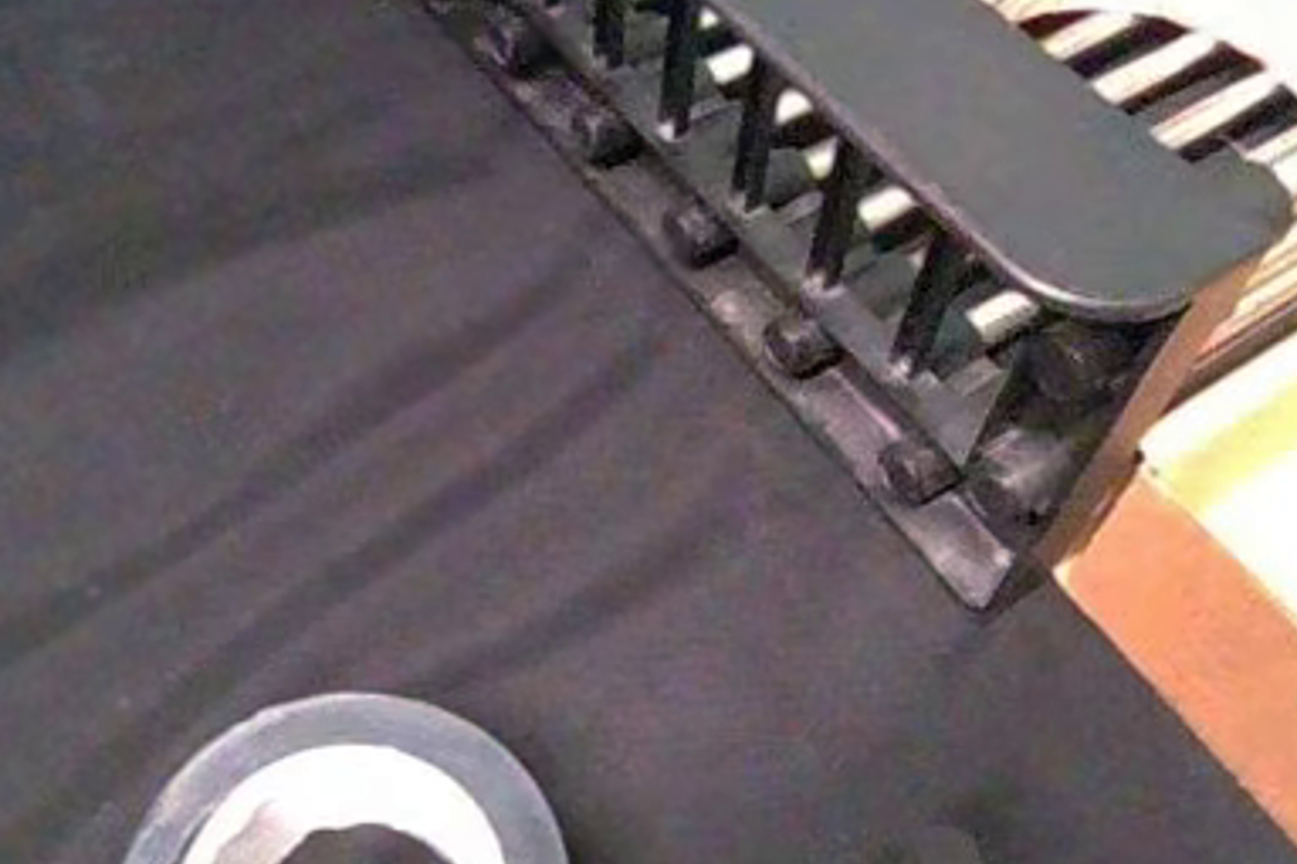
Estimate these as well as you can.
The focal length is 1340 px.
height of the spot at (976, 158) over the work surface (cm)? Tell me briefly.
It's 8.7 centimeters up.
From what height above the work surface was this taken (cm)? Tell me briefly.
It's 19.9 centimeters up.
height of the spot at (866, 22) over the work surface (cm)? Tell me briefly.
Its height is 8.7 centimeters.
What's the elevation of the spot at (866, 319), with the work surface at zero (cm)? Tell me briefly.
Its height is 2.0 centimeters.
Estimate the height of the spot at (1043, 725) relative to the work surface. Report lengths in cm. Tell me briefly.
It's 0.0 centimeters up.
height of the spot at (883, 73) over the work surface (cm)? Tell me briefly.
Its height is 8.7 centimeters.
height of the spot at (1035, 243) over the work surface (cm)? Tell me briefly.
It's 8.7 centimeters up.
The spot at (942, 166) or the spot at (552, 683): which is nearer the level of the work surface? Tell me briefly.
It's the spot at (552, 683).
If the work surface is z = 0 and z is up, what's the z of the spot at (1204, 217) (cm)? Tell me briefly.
It's 8.7 centimeters up.
